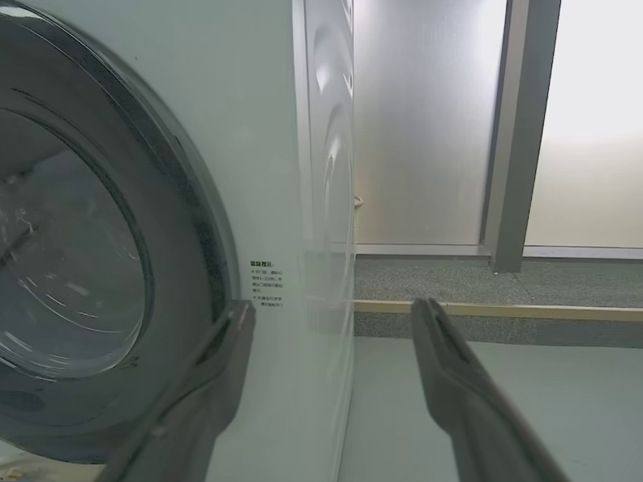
Please report the distance between the lens and the low wooden-edged step near (x=595, y=316).
95.7 centimeters

Give the 3D distance separating the low wooden-edged step near (x=595, y=316) and the door near (x=18, y=229).
116.2 centimeters

What's the distance from my viewpoint to the door near (x=18, y=229)?
46.8 centimeters

I'd like the distance from the camera to point (x=109, y=284).
46.4 centimeters

